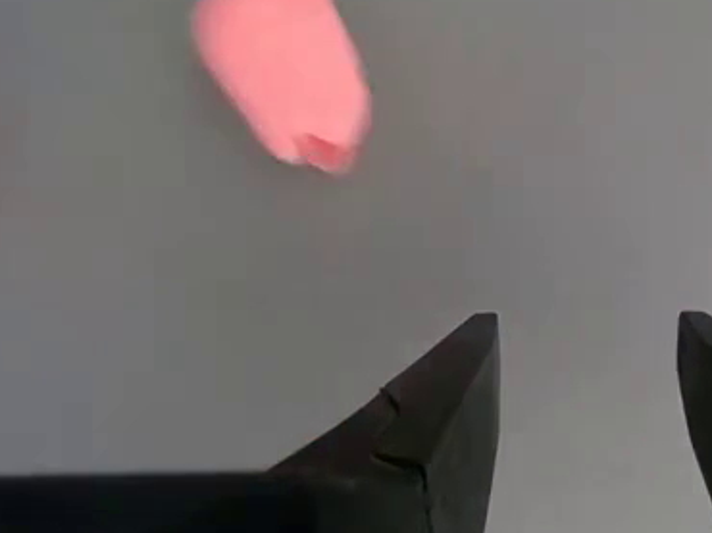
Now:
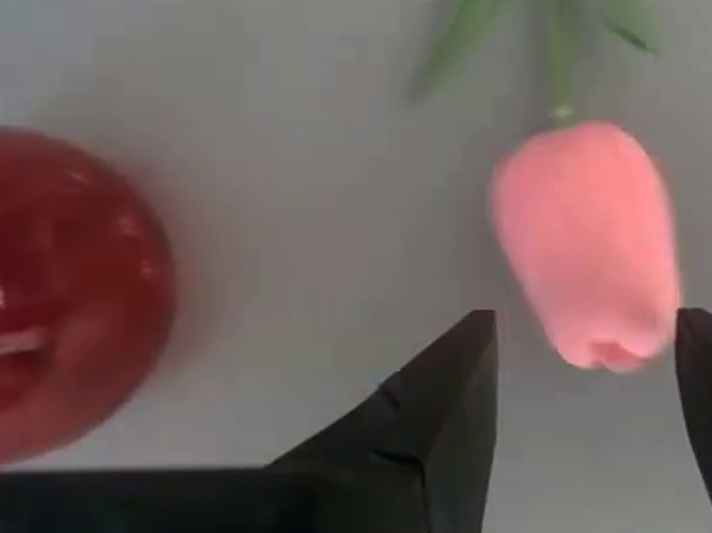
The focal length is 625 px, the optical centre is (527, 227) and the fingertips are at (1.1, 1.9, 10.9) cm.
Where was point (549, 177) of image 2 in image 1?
[237, 4]
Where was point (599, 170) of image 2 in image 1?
out of view
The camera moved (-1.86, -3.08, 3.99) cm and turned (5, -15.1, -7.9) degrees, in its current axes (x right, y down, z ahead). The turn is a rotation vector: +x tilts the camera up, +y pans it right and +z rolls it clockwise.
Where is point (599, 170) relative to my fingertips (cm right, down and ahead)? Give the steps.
Match in image 1: out of view, so can't triangulate
Estimated depth ≈ 11.3 cm
Right of the camera = (x - centre x) · depth / focal length = (599 - 527) · 11.3 / 625 = 1.3 cm
Down from the camera = (y - centre y) · depth / focal length = (170 - 227) · 11.3 / 625 = -1.0 cm
Offset = (right, down, depth) - fingertips = (1.3, -1.0, 11.3) - (1.1, 1.9, 10.9) = (0.2, -2.9, 0.4) cm
Would closing now pinch that exact spot? no
